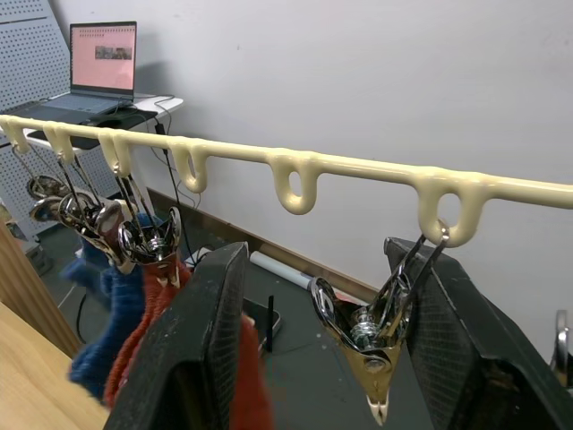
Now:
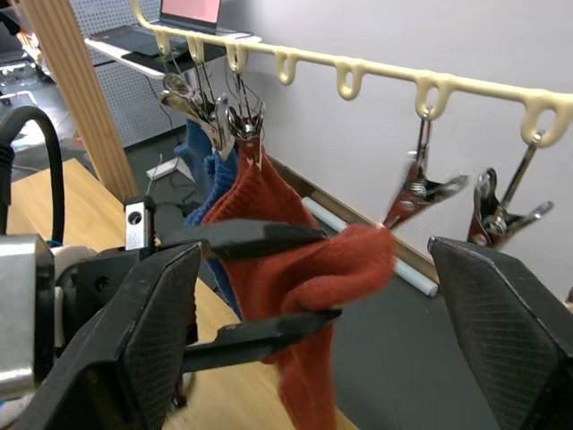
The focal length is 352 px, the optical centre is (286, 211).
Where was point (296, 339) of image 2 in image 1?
moved
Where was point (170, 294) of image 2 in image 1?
on the gripper
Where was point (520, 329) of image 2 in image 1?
on the gripper
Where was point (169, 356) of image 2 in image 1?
on the gripper
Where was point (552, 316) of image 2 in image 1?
on the gripper
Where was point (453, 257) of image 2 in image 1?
on the gripper
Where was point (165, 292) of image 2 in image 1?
on the gripper
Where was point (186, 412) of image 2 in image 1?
out of view
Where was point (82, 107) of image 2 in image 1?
out of view
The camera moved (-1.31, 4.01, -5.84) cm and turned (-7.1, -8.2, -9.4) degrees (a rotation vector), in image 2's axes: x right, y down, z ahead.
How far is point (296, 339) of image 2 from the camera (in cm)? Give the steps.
In image 1: it moved, so can't triangulate
Estimated depth ≈ 14.2 cm
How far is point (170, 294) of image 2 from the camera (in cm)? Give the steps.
In image 1: it moves with the camera, so can't triangulate
Estimated depth ≈ 8.0 cm
